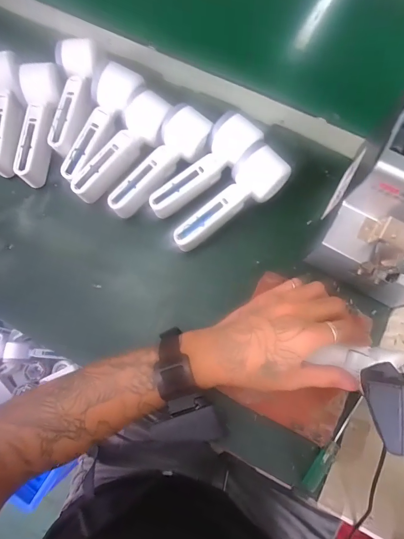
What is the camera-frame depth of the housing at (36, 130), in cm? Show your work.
Edges: (41, 62), (34, 188)
True size parallel to the image plane ~ 16.4 cm
Size in pixels = sqrt((41 - 34)**2 + (188 - 62)**2) = 126 px
Focal length ~ 320 px
Distance = focal length * true size / size in pixels = 320 * 16.4 / 126 = 41.7 cm
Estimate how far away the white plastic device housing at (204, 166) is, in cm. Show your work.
Edges: (153, 212), (249, 120)
True size parallel to the image plane ~ 16.7 cm
Size in pixels = sqrt((249 - 153)**2 + (212 - 120)**2) = 133 px
Distance = focal length * true size / size in pixels = 320 * 16.7 / 133 = 40.2 cm
